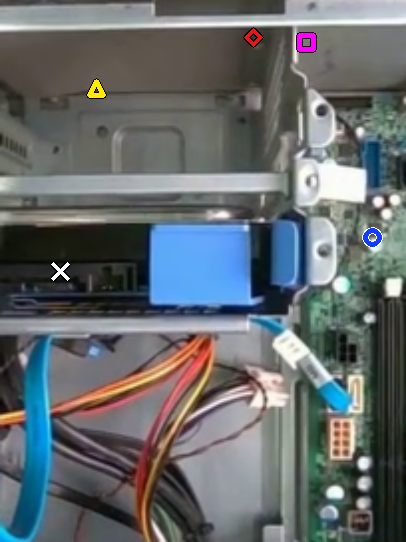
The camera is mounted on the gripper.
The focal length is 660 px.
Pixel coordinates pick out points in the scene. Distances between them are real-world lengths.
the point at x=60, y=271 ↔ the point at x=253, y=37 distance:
11.9 cm
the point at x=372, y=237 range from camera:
30.4 cm
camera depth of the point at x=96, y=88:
30.6 cm
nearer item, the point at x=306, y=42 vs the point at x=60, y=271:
the point at x=60, y=271
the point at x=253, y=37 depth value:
23.6 cm
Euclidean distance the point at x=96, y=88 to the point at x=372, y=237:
14.7 cm
